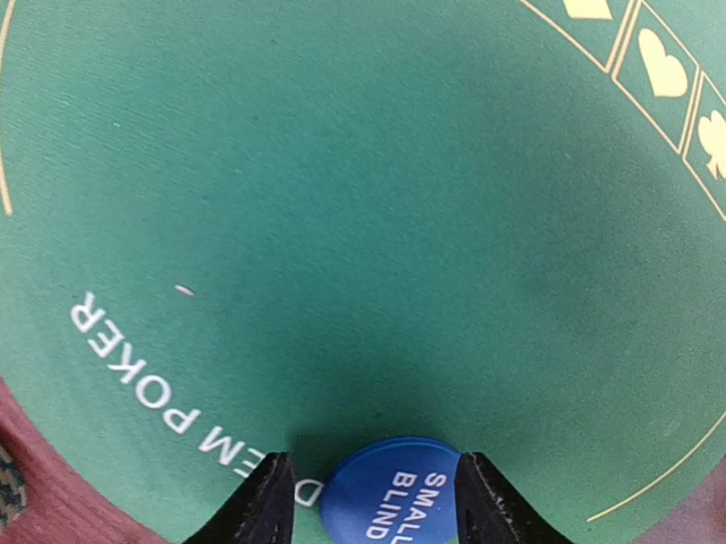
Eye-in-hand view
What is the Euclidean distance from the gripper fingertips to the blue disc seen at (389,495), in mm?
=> 12 mm
